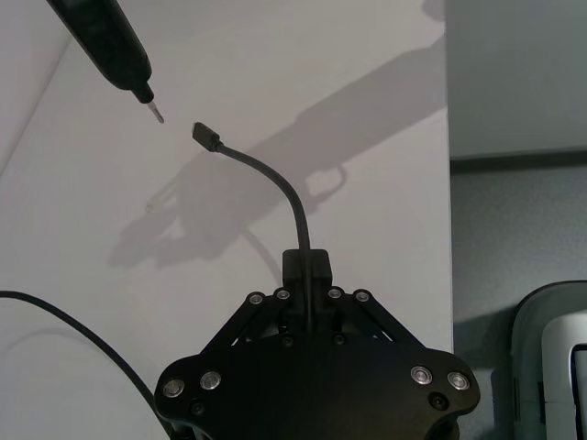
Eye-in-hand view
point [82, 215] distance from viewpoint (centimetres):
34.3
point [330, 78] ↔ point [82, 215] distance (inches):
10.6
